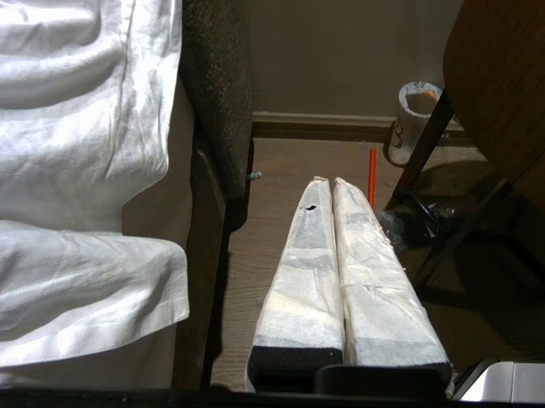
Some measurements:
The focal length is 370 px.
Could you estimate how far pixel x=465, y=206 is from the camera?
79.9 cm
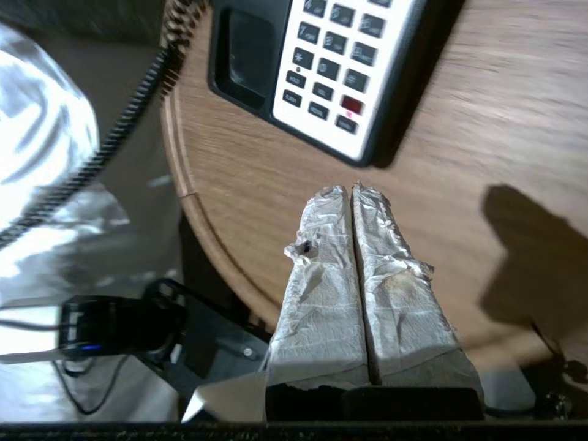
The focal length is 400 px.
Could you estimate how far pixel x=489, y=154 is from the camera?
22.5 cm
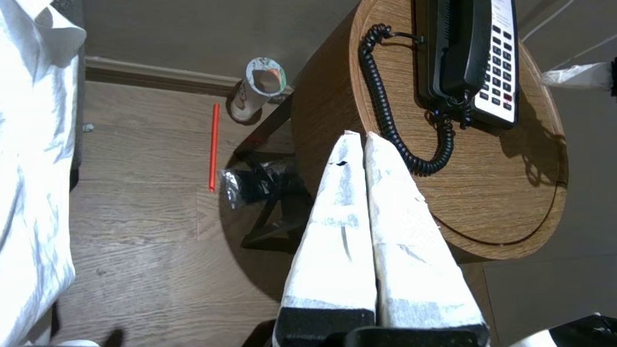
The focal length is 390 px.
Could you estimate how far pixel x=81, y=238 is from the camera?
77.6 cm
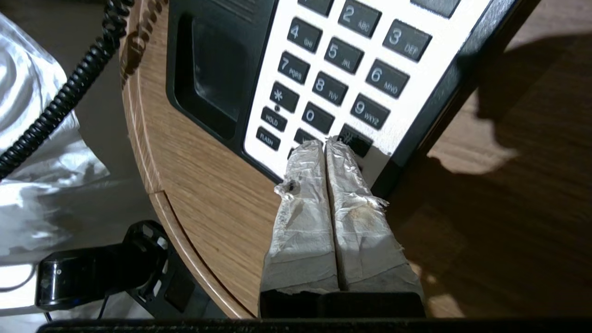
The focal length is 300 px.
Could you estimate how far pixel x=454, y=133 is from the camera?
14.8 cm
